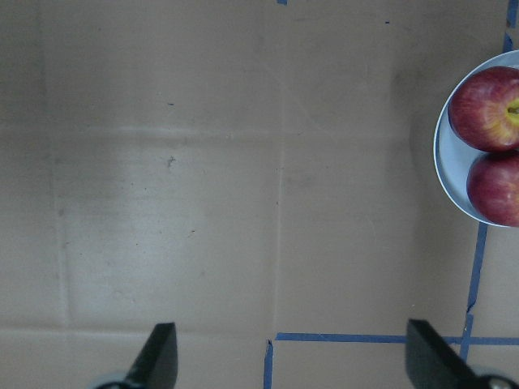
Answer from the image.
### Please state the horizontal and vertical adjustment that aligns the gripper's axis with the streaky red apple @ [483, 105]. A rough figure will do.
18 centimetres right; 12 centimetres up

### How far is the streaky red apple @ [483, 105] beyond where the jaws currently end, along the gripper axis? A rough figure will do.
About 18 centimetres

